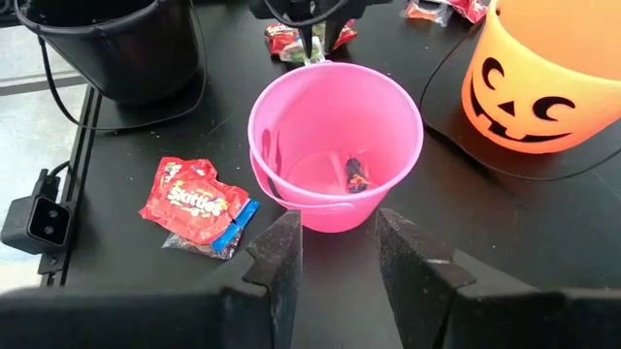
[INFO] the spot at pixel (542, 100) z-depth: 29 cm
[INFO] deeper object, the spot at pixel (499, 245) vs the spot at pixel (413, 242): The spot at pixel (499, 245)
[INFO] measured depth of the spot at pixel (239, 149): 39 cm
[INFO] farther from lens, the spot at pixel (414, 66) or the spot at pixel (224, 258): The spot at pixel (414, 66)
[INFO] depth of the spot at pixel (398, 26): 51 cm
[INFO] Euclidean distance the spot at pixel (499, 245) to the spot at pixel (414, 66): 28 cm
